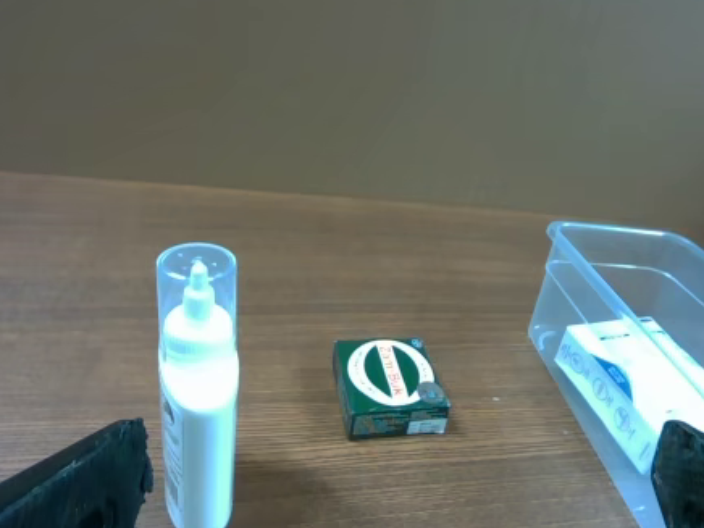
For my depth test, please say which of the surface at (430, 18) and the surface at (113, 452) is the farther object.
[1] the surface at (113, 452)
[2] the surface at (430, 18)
[2]
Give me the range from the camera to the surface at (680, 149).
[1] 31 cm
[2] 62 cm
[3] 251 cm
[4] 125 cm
[2]
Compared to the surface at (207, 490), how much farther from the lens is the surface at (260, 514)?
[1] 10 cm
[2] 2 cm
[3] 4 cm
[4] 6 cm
[3]
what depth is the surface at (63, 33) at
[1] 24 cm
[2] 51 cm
[2]
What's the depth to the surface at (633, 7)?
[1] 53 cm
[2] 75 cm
[1]
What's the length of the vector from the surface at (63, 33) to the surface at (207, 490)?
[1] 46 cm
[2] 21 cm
[1]
